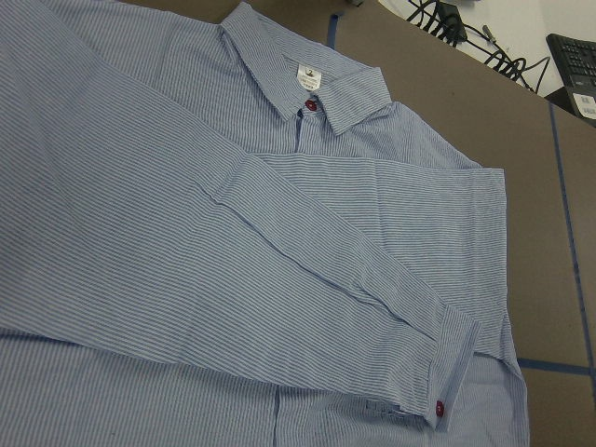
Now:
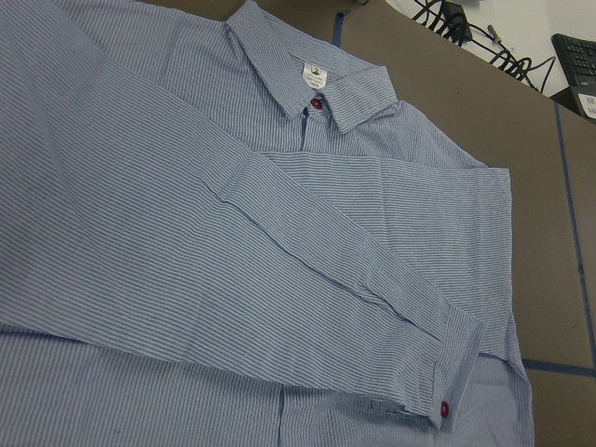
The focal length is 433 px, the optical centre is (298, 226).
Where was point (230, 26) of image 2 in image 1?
[224, 28]
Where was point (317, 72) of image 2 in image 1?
[311, 73]
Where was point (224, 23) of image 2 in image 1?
[218, 26]
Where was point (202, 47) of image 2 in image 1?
[196, 50]
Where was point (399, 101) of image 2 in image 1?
[393, 103]
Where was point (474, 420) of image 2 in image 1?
[469, 419]
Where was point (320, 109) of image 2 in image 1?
[315, 110]
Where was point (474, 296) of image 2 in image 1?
[469, 296]
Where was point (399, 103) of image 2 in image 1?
[394, 104]
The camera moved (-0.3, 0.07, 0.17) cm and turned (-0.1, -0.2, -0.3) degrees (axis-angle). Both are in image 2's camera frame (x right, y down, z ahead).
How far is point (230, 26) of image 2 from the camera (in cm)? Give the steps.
Match in image 1: (224, 28)
Lens distortion: small
With the camera's turn undone = (224, 28) rotated by (0.1, 0.2, 0.3) degrees = (227, 27)
Disparity in x = 227 - 230 = -3 px, too small to triangulate
Depth by eye: about 38.5 cm
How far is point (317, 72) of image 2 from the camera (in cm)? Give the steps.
Match in image 1: (311, 73)
Lens distortion: small
With the camera's turn undone = (311, 73) rotated by (0.1, 0.2, 0.3) degrees = (313, 72)
Disparity in x = 313 - 317 = -4 px, too small to triangulate
Depth by eye: about 43.2 cm
